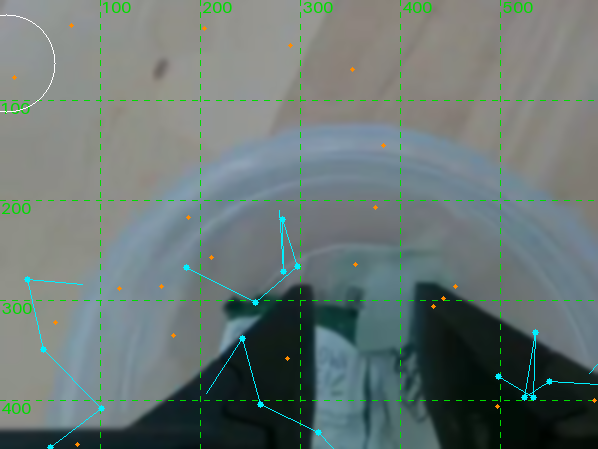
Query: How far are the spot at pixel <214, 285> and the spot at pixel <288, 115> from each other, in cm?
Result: 5.1
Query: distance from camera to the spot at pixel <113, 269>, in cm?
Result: 15.7
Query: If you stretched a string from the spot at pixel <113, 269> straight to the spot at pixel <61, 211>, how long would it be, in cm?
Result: 2.4
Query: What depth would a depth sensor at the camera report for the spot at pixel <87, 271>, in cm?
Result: 16.0
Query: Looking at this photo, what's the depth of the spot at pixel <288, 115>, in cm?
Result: 15.3
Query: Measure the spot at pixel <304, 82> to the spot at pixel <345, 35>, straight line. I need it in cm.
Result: 1.7
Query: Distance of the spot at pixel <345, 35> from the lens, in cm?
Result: 15.2
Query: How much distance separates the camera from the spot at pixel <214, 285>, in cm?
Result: 15.5
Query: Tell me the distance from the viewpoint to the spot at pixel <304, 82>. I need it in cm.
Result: 15.3
